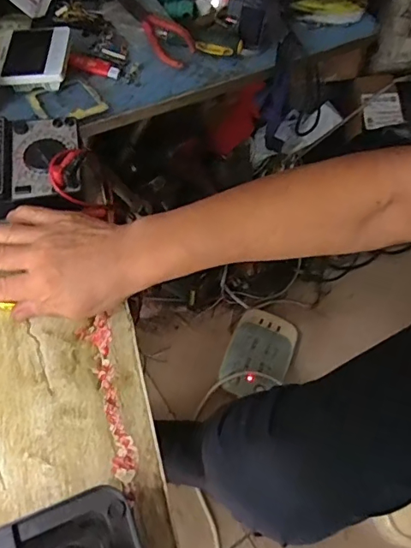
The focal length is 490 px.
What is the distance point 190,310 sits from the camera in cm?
98.7

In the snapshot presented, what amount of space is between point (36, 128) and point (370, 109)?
74.6cm

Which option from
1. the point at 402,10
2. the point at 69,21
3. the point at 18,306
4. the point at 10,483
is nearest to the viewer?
the point at 10,483

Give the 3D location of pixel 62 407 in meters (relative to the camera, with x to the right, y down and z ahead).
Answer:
(-0.126, 0.117, 0.439)

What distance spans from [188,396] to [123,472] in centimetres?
51.2

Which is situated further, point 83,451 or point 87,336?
point 87,336

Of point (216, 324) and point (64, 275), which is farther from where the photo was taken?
point (216, 324)

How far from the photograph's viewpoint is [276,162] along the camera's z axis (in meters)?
1.044

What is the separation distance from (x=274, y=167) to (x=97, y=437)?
2.491 feet

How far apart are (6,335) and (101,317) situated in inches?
3.55

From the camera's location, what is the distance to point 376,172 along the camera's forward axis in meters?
0.396

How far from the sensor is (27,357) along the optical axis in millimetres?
458

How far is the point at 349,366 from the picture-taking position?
0.491m

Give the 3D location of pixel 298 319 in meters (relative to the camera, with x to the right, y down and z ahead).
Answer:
(0.188, 0.091, 1.015)

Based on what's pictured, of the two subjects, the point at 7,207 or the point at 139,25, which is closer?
the point at 7,207

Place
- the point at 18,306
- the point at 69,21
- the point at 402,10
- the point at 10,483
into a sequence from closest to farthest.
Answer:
the point at 10,483 → the point at 18,306 → the point at 69,21 → the point at 402,10

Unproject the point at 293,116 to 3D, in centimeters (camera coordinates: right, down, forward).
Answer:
(19.8, -35.6, 110.6)

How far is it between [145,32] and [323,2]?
0.281m

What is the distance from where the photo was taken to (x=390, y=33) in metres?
0.950

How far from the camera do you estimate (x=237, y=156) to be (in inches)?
42.11

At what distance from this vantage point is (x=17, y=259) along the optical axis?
45.3 centimetres

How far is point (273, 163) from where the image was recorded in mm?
1042

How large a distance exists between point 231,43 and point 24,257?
428mm
